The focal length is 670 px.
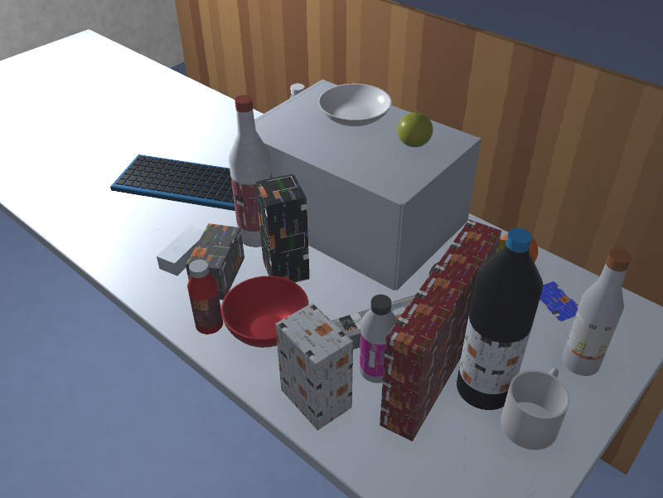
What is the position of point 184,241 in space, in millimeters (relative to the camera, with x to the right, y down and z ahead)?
(-281, -15, 1274)

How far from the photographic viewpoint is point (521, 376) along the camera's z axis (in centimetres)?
97.9

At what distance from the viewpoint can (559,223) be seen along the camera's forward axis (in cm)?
167.0

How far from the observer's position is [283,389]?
3.410ft

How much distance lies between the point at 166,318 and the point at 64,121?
2.527ft

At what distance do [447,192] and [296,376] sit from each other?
0.457 meters

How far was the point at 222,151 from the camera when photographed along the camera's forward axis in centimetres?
156.6

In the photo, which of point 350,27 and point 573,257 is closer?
point 573,257

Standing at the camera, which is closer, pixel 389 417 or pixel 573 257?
pixel 389 417

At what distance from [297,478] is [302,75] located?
1.207m

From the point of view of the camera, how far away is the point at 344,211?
118.6cm

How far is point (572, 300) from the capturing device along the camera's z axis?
3.915 feet

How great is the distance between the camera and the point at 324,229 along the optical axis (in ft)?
4.104

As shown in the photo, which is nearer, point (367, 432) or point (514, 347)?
point (514, 347)

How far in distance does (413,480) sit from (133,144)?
1.049m

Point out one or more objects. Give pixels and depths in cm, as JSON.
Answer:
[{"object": "box", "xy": [283, 227], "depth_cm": 114.0}, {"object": "keyboard", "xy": [177, 182], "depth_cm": 144.8}, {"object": "card", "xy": [558, 301], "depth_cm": 119.0}]

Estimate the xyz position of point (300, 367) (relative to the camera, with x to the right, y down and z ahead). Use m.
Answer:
(-0.044, 0.166, 0.941)

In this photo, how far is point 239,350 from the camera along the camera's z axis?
111.2 cm
